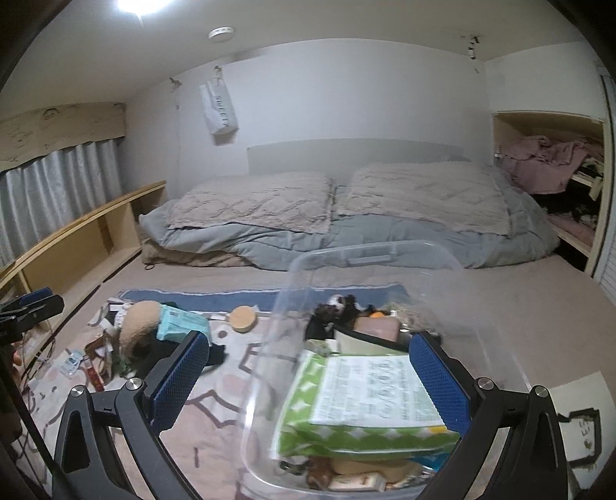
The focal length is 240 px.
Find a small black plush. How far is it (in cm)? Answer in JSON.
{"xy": [339, 308], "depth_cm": 38.9}
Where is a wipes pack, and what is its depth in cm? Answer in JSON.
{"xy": [366, 400], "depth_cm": 17.3}
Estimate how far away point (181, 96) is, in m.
0.94
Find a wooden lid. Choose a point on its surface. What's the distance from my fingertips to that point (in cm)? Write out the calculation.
Where the fingertips would meet: pixel (312, 330), depth ≈ 12.9 cm
Wooden lid: pixel (243, 317), depth ≈ 53.5 cm
Ahead = object depth - fingertip depth = 53.5 - 12.9 = 40.6 cm
Right of the fingertips ≈ -15.9 cm
Down from the fingertips ≈ 8.8 cm
Distance = √(ahead² + right² + down²) = √(40.6² + (-15.9)² + 8.8²) = 44.5 cm
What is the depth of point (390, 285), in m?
0.63
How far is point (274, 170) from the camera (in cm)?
114.6
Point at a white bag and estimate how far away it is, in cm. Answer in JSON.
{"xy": [220, 110], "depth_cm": 90.5}
